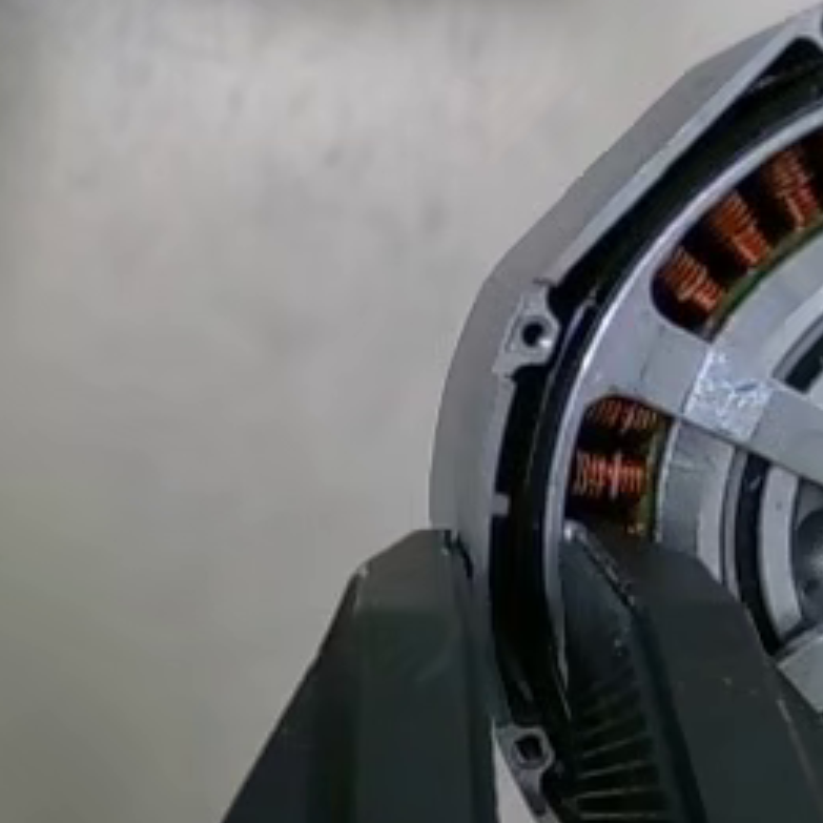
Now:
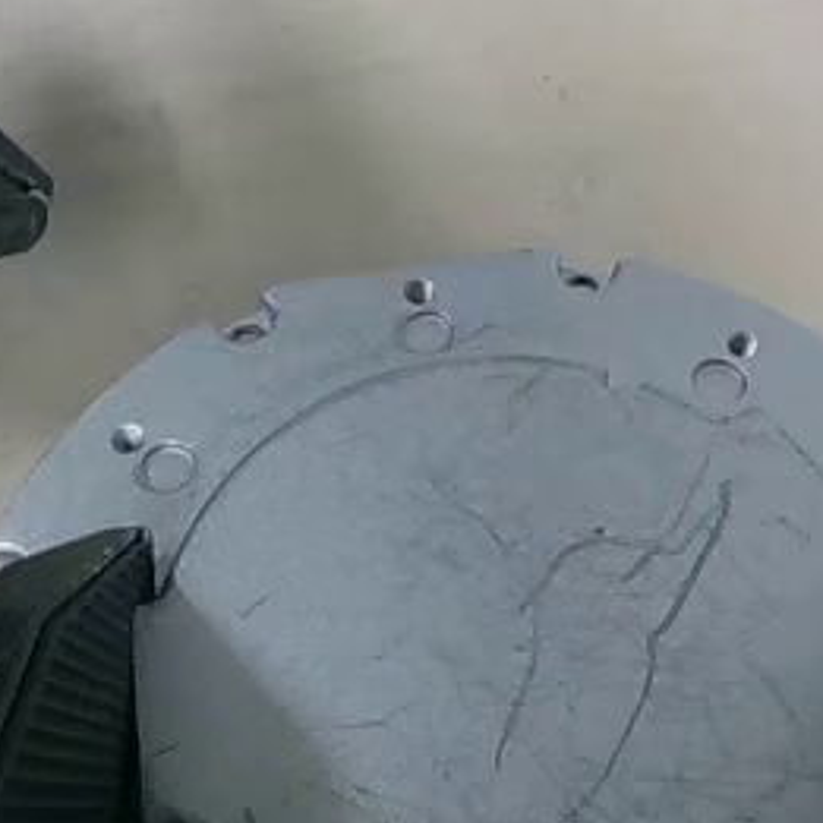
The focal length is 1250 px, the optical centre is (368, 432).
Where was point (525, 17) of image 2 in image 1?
out of view
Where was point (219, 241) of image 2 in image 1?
out of view
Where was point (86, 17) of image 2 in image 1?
out of view
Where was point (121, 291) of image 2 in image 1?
out of view
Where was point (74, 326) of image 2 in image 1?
out of view
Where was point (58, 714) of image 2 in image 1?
on the gripper
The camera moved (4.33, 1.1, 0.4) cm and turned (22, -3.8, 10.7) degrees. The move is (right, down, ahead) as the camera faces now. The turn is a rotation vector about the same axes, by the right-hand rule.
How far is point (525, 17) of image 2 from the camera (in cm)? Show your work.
Same point in image 1: out of view, so can't triangulate
Depth by eye ≈ 21.2 cm
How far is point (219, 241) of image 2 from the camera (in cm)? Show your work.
Same point in image 1: out of view, so can't triangulate
Depth by eye ≈ 18.8 cm
